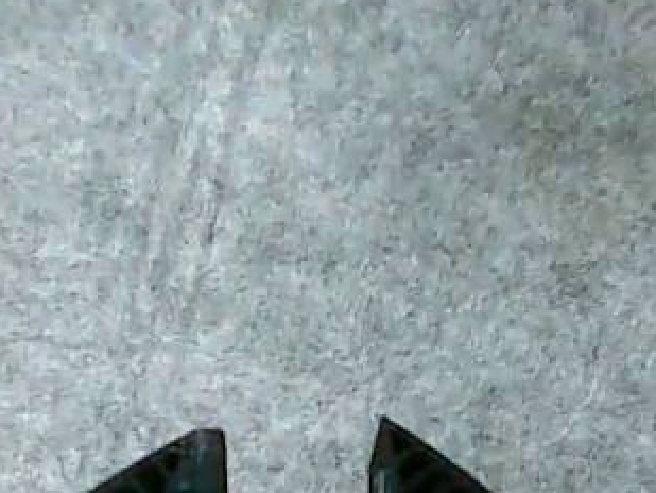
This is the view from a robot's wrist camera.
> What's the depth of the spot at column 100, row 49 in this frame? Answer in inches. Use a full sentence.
The spot at column 100, row 49 appears at a camera distance of 6.6 inches.
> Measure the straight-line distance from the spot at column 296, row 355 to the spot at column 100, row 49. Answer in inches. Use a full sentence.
The vector from the spot at column 296, row 355 to the spot at column 100, row 49 has a length of 2.7 inches.
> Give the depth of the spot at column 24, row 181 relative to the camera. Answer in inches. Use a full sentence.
The spot at column 24, row 181 is at a depth of 6.9 inches.
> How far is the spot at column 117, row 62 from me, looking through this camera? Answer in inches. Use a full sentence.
Along the camera's viewing axis, the spot at column 117, row 62 is 6.7 inches out.
